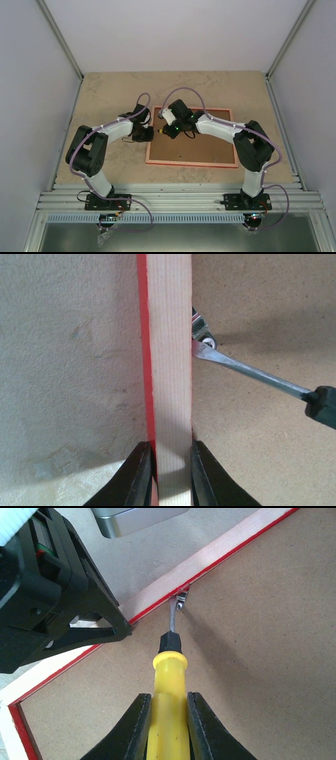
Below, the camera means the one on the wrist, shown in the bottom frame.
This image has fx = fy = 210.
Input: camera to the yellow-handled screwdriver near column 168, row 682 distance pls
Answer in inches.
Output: 3.7
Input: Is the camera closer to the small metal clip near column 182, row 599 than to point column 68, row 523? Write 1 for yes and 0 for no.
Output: 0
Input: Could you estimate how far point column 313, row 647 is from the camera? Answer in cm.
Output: 14.3
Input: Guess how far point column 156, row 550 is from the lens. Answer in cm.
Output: 18.7
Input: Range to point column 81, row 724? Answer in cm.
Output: 16.6
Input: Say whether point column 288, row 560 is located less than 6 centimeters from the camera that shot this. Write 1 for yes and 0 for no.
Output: 0
